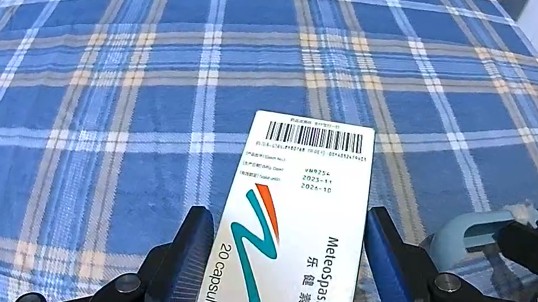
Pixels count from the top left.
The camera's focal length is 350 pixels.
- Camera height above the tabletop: 0.149 m
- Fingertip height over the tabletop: 0.026 m
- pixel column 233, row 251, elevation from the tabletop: 0.037 m
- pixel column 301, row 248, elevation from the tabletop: 0.041 m
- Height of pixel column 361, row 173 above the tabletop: 0.044 m
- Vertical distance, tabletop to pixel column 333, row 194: 0.043 m
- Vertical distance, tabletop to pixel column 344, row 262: 0.042 m
